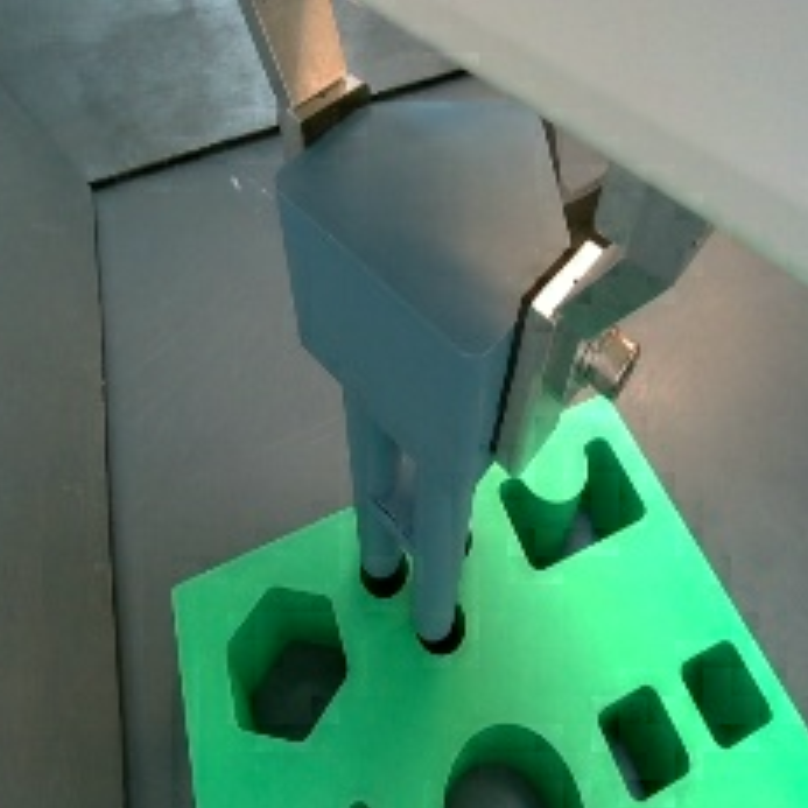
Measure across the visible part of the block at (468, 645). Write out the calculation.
Real size ≈ 24.7 cm
Edges: (180, 645), (757, 645)
Apparent size = 757 − 180 = 577 px
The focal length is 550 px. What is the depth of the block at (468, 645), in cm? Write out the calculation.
Depth = focal length × real size ÷ apparent size = 550 × 24.7 ÷ 577 = 23.5 cm
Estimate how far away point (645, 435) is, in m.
0.339
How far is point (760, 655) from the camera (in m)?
0.227
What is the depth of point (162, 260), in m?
0.429
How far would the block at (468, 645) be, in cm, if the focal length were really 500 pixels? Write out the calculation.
Depth = focal length × real size ÷ apparent size = 500 × 24.7 ÷ 577 = 21.4 cm
